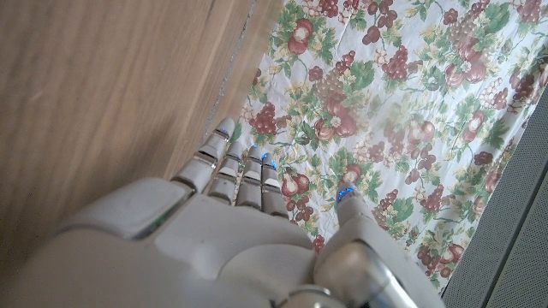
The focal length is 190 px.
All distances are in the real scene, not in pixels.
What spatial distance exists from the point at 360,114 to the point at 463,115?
33.0 cm

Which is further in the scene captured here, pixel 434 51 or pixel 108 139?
pixel 434 51

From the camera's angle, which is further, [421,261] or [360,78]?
[421,261]

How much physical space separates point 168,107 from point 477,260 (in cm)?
166.3

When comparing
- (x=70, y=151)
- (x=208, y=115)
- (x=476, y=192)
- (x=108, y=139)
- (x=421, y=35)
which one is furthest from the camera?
(x=476, y=192)

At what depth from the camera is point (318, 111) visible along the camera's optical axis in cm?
57.4

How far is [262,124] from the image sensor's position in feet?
1.87

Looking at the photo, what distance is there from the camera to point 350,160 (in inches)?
23.48

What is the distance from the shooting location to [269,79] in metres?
0.56

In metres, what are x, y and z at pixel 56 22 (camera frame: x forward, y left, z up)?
(0.073, 0.083, 0.048)

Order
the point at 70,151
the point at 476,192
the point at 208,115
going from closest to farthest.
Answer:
the point at 70,151 → the point at 208,115 → the point at 476,192

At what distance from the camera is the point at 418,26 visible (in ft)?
1.83

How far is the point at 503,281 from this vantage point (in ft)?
3.26

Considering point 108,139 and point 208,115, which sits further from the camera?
point 208,115

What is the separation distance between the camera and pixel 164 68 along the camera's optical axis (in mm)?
145

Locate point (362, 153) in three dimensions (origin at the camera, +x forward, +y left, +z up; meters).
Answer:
(0.596, -0.265, 0.021)

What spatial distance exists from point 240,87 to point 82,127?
1.123 ft

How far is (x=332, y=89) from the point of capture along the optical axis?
56.8 centimetres

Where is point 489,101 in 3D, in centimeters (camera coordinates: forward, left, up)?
(59.6, -65.9, 17.1)

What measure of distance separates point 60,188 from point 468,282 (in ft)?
5.62

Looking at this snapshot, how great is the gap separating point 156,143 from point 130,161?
3.0 cm

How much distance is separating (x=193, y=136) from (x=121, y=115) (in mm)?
139

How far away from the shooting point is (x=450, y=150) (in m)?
0.61
